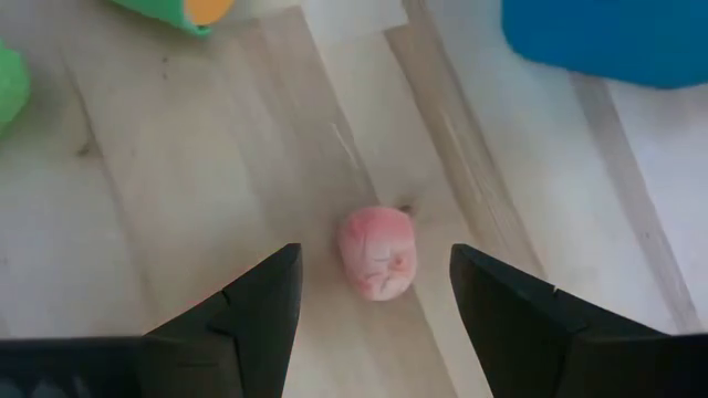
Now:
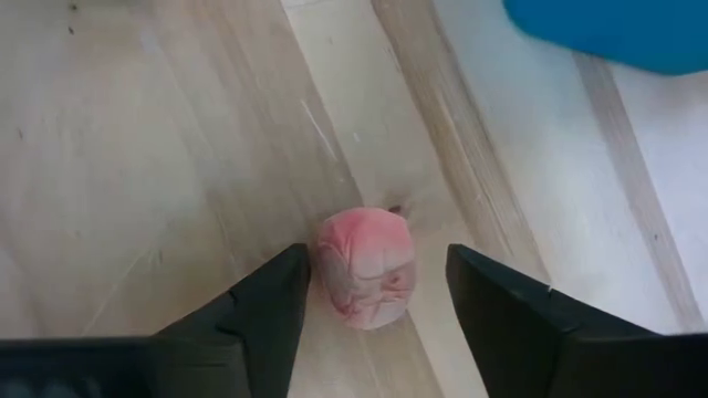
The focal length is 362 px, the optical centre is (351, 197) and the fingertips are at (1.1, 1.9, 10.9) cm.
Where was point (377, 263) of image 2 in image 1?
[385, 249]
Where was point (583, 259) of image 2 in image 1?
[575, 253]
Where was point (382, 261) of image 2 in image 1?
[389, 248]
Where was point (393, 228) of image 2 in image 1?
[398, 222]
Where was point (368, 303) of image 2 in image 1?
[378, 279]
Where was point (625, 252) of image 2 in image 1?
[617, 248]
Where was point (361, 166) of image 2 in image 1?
[378, 173]
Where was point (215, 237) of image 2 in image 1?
[262, 231]
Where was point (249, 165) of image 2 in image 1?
[289, 175]
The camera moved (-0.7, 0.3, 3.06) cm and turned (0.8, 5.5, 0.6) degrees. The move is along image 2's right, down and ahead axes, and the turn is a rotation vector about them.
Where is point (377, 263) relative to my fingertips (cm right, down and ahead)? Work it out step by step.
Same point in image 1: (385, 249)
Lens distortion: small
Corrected for the turn = (385, 249) rotated by (-0.8, -5.5, -0.6) degrees = (351, 254)
Shift in x = 351 - 377 = -26 px
Pixels from centre = 351 - 351 = 0 px
Depth = (focal length · move right - pixels from centre · move ahead) / shift = (362 · (-0.7) - 0 · 3.06) / (-26) = (-253.4 - 0) / (-26) = -253.4 / (-26) = 9.7 cm
Right of the camera = (x - centre x) · depth / focal length = (377 - 351) · 9.7 / 362 = 0.7 cm
Down from the camera = (y - centre y) · depth / focal length = (263 - 197) · 9.7 / 362 = 1.8 cm
From the fingertips = (right, down, depth) - fingertips = (0.7, 1.8, 9.7) - (1.1, 1.9, 10.9) = (-0.4, -0.1, -1.2) cm
Between the fingers? yes
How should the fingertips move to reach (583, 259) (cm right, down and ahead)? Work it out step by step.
Same point in image 1: (575, 253)
Lens distortion: small
Corrected for the turn = (575, 253) rotated by (-0.8, -5.5, -0.6) degrees = (530, 253)
Shift in x = 530 - 583 = -53 px
Pixels from centre = 530 - 351 = 179 px
Depth = (focal length · move right - pixels from centre · move ahead) / shift = (362 · (-0.7) - 179 · 3.06) / (-53) = (-253.4 - 547.74) / (-53) = -801.14 / (-53) = 15.1 cm
Right of the camera = (x - centre x) · depth / focal length = (583 - 351) · 15.1 / 362 = 9.7 cm
Down from the camera = (y - centre y) · depth / focal length = (259 - 197) · 15.1 / 362 = 2.6 cm
From the fingertips = (right, down, depth) - fingertips = (9.7, 2.6, 15.1) - (1.1, 1.9, 10.9) = (8.6, 0.7, 4.2) cm
Between the fingers? no
